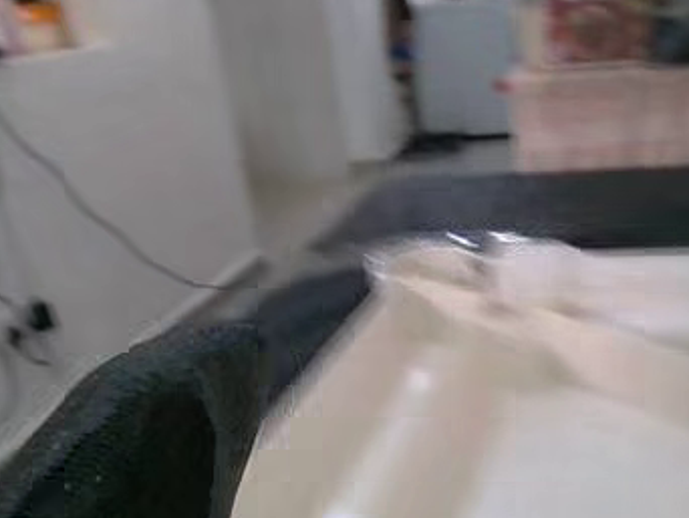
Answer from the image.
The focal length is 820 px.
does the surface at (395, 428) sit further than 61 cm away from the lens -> Nope.
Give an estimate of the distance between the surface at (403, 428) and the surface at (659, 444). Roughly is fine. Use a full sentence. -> distance from the surface at (403, 428) to the surface at (659, 444) is roughly 9 cm
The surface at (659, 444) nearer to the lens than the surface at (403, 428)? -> Yep.
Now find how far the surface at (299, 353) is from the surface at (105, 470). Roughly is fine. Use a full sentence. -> The distance of the surface at (105, 470) from the surface at (299, 353) is about 30 cm.
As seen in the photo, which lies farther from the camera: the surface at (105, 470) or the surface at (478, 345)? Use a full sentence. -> Comparing the surface at (105, 470) with the surface at (478, 345), the object at greater depth is the surface at (478, 345).
